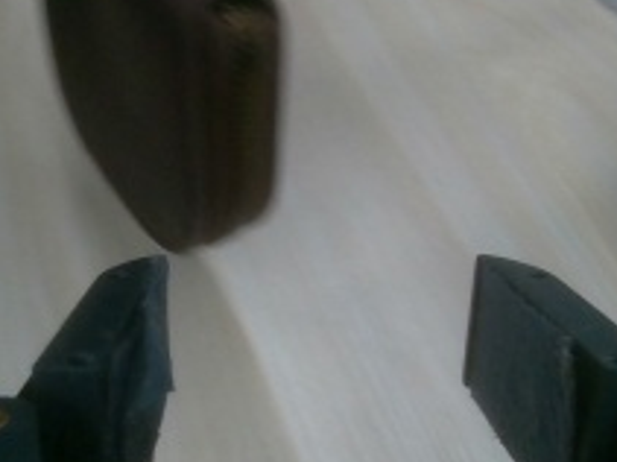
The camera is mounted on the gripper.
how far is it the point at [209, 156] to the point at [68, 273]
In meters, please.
0.102 m.
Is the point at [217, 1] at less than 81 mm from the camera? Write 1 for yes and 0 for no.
0
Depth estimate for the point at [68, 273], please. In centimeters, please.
21.7 cm.
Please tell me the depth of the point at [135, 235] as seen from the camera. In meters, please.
0.226 m.
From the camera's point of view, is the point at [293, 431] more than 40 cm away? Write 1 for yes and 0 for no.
0
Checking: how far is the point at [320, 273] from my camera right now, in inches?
8.7 in.
